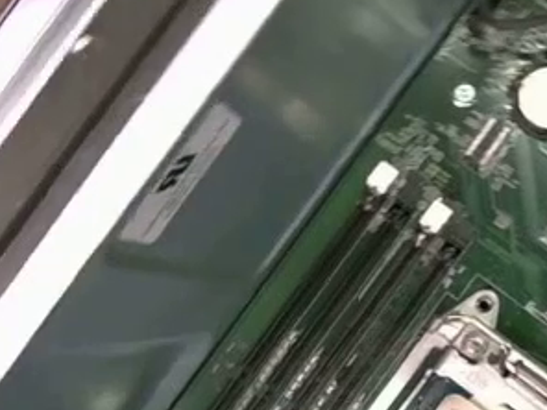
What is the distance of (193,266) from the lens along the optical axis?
0.595 feet

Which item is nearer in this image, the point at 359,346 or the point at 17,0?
the point at 359,346

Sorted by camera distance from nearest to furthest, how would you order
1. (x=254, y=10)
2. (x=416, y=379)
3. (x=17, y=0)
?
1. (x=254, y=10)
2. (x=416, y=379)
3. (x=17, y=0)

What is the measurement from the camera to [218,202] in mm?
168

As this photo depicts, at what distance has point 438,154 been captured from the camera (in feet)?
0.790

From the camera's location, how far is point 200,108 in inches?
3.98

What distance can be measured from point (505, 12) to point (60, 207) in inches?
7.40

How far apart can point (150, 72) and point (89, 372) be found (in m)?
0.089

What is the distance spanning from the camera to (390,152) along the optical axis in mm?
245

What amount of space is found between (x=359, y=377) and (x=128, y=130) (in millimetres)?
155

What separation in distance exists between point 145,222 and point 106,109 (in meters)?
0.041

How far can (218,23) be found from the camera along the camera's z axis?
0.101 m

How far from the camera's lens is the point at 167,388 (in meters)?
0.234

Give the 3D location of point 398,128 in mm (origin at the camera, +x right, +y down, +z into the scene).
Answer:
(42, -25, 245)

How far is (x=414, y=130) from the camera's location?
0.244 m

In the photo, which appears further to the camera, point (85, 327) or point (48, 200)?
point (85, 327)

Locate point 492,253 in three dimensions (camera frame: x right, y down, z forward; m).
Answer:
(0.071, 0.016, 0.233)

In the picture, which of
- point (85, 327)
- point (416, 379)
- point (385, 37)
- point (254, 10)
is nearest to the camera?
point (254, 10)

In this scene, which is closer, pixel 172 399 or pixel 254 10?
pixel 254 10

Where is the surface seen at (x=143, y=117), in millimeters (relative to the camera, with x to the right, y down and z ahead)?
(-17, -11, 101)

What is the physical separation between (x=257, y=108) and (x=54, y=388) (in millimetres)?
71

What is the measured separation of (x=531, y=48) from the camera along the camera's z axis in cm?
24.0

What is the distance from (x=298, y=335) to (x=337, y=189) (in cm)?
5.0
